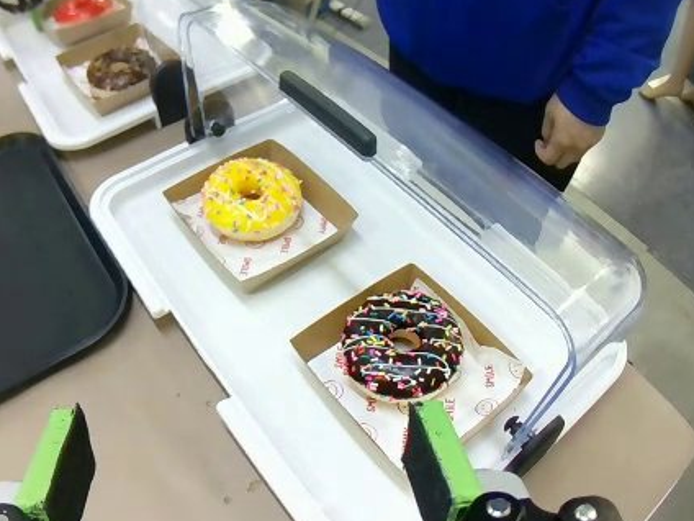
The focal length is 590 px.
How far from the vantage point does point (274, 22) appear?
451 mm

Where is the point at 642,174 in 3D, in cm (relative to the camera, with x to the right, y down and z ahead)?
(103.1, -28.3, 187.3)

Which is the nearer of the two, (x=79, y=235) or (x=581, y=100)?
(x=79, y=235)

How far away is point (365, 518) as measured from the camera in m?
0.392

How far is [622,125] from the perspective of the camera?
2.033 meters

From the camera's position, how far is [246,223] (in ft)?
1.716

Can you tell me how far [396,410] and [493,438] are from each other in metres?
0.077

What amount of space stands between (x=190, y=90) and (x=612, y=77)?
452 mm

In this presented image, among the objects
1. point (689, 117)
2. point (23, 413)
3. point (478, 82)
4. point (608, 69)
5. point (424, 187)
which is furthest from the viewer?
point (689, 117)

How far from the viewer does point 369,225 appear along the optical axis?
0.561 metres

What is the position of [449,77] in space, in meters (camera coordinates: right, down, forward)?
(0.144, -0.249, 0.783)

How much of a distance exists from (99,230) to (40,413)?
0.184m

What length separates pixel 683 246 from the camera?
1.682 m

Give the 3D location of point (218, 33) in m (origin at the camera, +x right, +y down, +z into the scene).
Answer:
(-0.098, -0.176, 0.429)

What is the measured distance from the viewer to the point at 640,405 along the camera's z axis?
45.5 cm

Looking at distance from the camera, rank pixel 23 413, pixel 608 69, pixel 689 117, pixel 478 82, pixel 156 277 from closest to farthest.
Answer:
1. pixel 23 413
2. pixel 156 277
3. pixel 608 69
4. pixel 478 82
5. pixel 689 117

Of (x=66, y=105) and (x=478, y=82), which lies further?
(x=478, y=82)

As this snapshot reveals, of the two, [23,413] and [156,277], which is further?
[156,277]

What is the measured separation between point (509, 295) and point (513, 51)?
0.332 metres

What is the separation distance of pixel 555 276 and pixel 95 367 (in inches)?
14.34

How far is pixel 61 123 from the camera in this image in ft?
2.138

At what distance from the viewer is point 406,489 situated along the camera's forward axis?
407 millimetres

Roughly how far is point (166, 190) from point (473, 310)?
0.307 m
